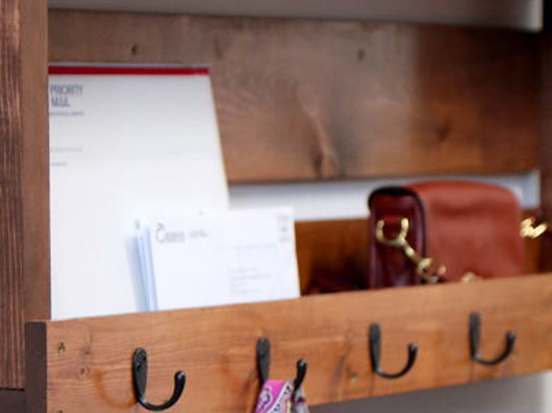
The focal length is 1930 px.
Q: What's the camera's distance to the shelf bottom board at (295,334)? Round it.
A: Around 167 centimetres.
